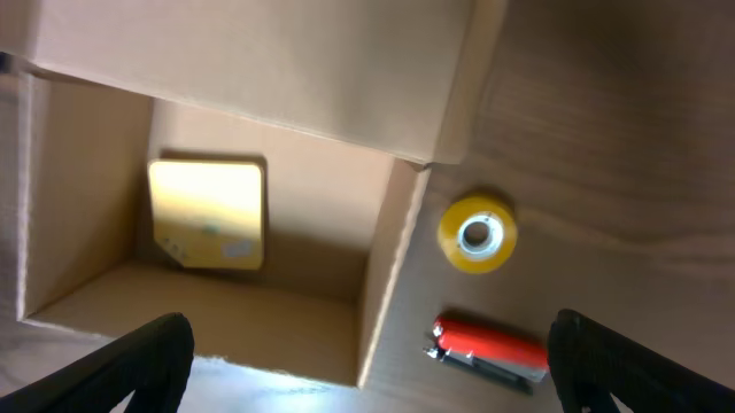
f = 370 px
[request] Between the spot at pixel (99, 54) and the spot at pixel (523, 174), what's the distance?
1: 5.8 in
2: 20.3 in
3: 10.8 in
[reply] 3
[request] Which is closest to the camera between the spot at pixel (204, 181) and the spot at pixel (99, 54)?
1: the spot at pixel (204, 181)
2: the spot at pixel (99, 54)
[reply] 2
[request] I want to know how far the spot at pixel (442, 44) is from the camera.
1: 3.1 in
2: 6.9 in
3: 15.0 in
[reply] 2
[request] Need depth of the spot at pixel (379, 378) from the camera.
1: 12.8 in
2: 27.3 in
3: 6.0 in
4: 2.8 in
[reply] 1
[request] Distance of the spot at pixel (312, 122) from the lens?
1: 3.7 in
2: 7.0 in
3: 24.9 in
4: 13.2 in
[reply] 2
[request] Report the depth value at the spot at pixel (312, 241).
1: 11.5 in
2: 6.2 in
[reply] 1
